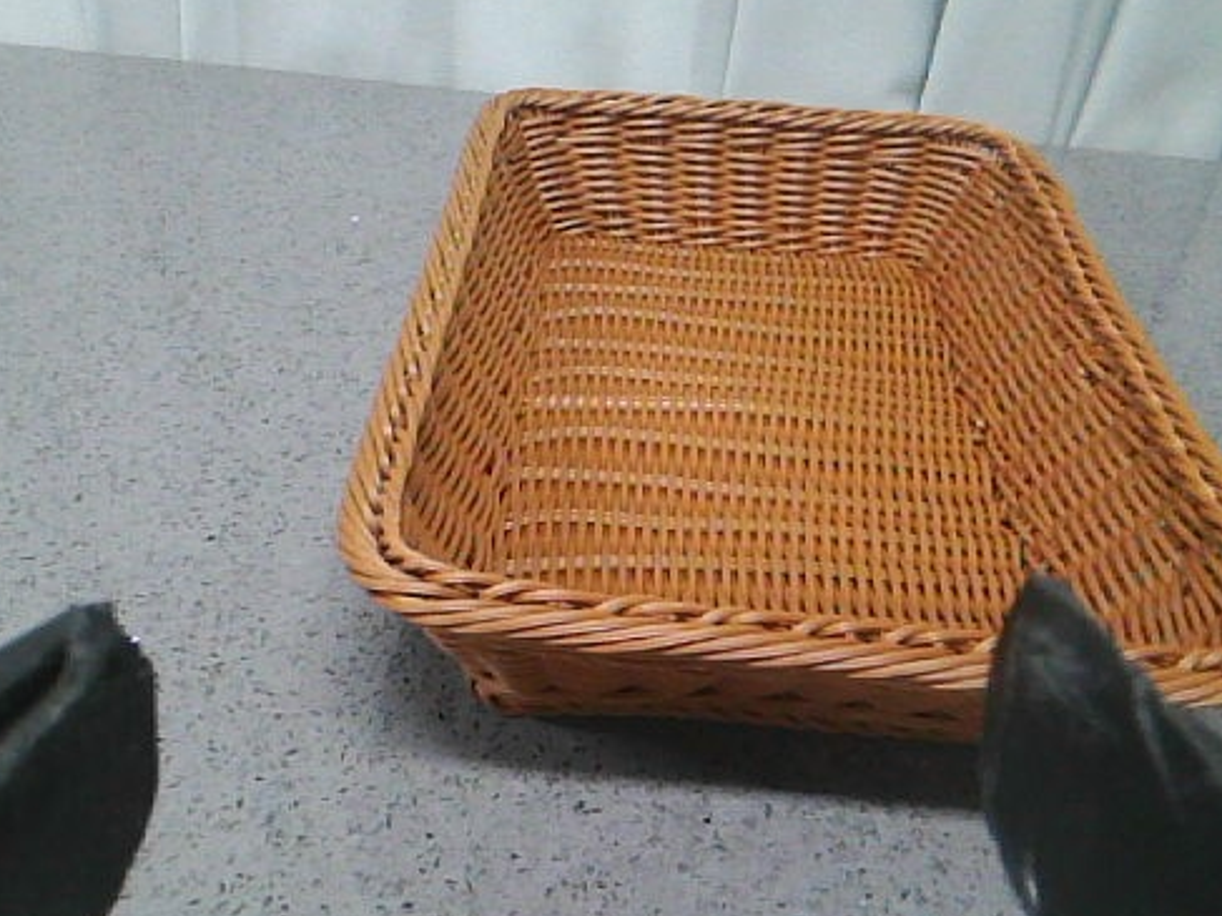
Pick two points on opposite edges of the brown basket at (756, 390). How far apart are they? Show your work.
True size ≈ 24.1 cm
Edge pixels: (380, 391), (1209, 441)
Size in the image = √((1209 - 380)² + (441 - 391)²) = 831 px
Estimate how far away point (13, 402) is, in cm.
43.9
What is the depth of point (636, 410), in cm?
44.9
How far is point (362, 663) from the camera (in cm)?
35.2
